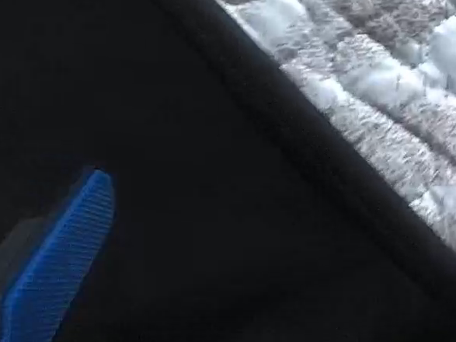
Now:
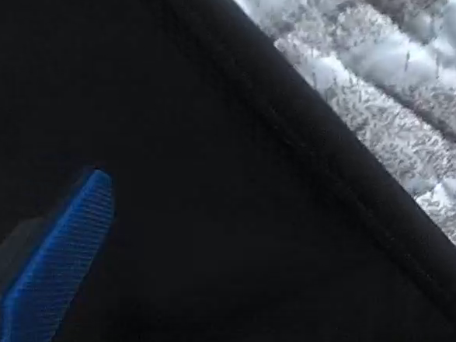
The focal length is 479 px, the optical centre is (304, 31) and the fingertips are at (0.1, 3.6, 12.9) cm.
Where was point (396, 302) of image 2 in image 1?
[394, 300]
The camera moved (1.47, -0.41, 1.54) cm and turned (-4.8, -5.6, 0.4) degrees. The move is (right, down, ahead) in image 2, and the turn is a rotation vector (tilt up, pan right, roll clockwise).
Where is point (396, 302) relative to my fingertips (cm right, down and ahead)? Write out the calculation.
Match in image 1: (394, 300)
Lens distortion: noticeable, but triangulation still works here
Without the rotation = (394, 300) rotated by (4.8, 5.6, -0.4) degrees = (440, 254)
Shift in y = 254 - 302 = -48 px
Pixels from centre = 254 - 31 = 223 px
Depth = (focal length * move down - pixels from centre * move ahead) / shift = (479 * (-0.41) - 223 * 1.54) / (-48) = (-196.39 - 343.42) / (-48) = -539.81 / (-48) = 11.2 cm
Right of the camera ~ 2.4 cm
Down from the camera ~ 7.3 cm
From the fingertips = (right, down, depth) - fingertips = (2.4, 7.3, 11.2) - (0.1, 3.6, 12.9) = (2.3, 3.7, -1.7) cm
If I closed now, would that point be between the fingertips? no
